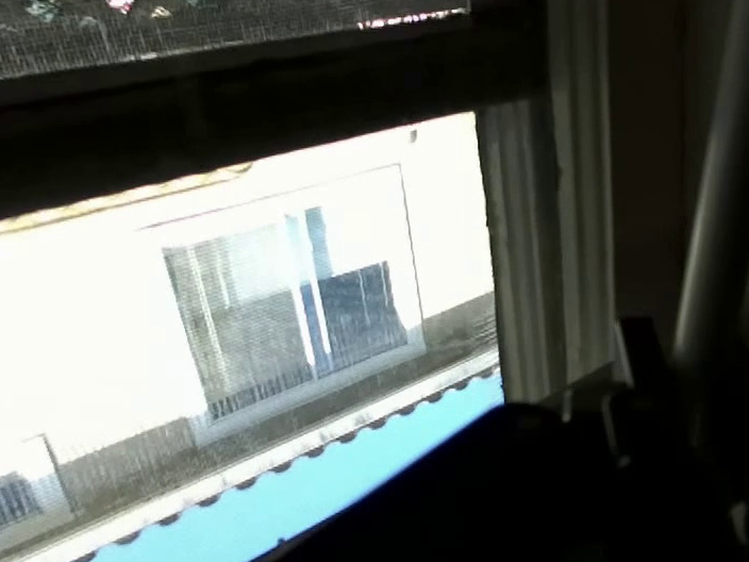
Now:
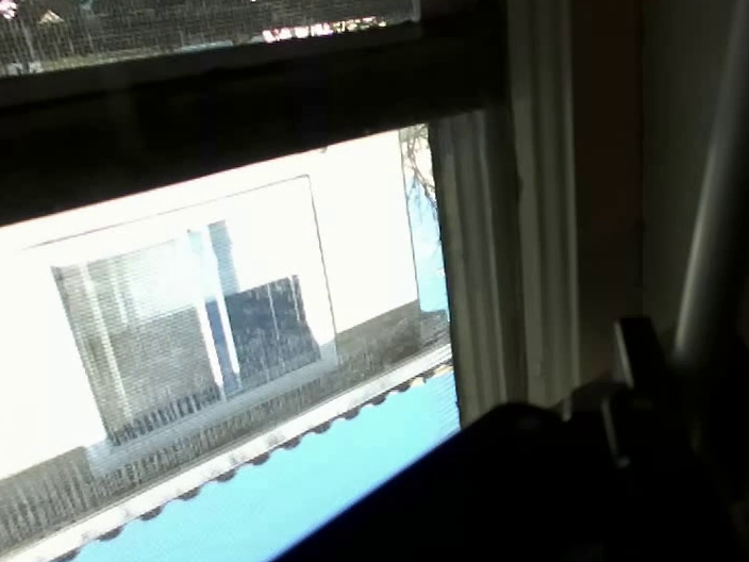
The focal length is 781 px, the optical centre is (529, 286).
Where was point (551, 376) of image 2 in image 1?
[588, 367]
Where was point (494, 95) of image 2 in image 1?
[535, 84]
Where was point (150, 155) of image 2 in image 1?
[201, 141]
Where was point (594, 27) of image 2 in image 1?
[633, 17]
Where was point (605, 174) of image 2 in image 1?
[645, 164]
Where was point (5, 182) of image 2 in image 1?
[70, 163]
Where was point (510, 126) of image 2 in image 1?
[551, 115]
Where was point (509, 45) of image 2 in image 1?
[550, 36]
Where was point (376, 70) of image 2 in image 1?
[417, 62]
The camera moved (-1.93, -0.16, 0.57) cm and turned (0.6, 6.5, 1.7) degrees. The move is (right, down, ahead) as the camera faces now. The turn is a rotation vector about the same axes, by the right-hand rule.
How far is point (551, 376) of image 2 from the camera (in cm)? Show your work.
Match in image 1: (588, 367)
Lens distortion: small
Corrected for the turn = (588, 367) rotated by (-0.6, -6.5, -1.7) degrees = (502, 375)
Shift in x = 502 - 551 = -49 px
Pixels from centre = 502 - 529 = -27 px
Depth = (focal length * move right - pixels from centre * move ahead) / shift = (781 * (-1.93) - (-27) * 0.57) / (-49) = (-1507.33 - (-15.39)) / (-49) = -1491.94 / (-49) = 30.4 cm
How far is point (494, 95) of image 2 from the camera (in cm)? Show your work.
Match in image 1: (535, 84)
Lens distortion: small
Corrected for the turn = (535, 84) rotated by (-0.6, -6.5, -1.7) degrees = (440, 93)
Shift in x = 440 - 494 = -54 px
Pixels from centre = 440 - 529 = -89 px
Depth = (focal length * move right - pixels from centre * move ahead) / shift = (781 * (-1.93) - (-89) * 0.57) / (-54) = (-1507.33 - (-50.73)) / (-54) = -1456.6 / (-54) = 27.0 cm
